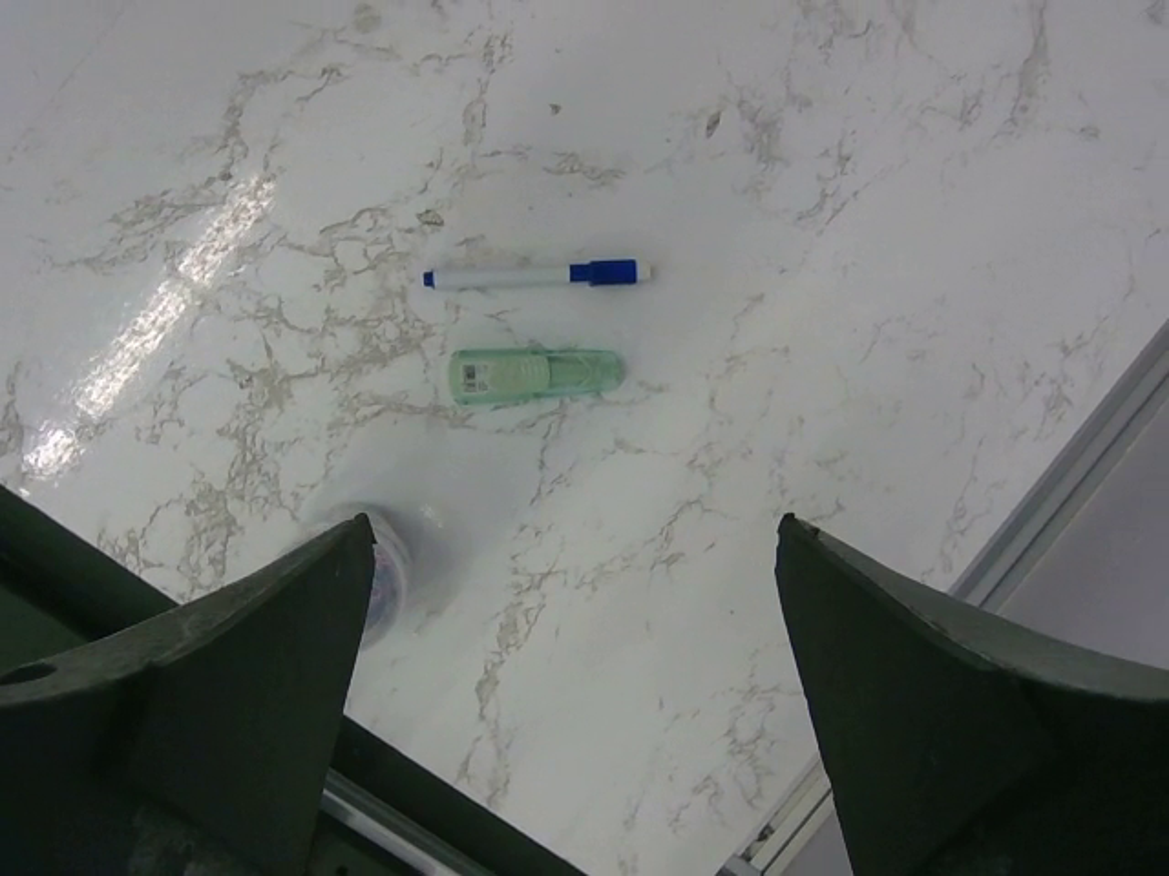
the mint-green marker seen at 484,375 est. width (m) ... 0.023
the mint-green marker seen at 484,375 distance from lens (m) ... 0.348
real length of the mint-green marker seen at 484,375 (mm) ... 87
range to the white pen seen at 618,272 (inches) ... 13.9
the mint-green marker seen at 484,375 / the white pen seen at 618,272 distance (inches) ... 3.3
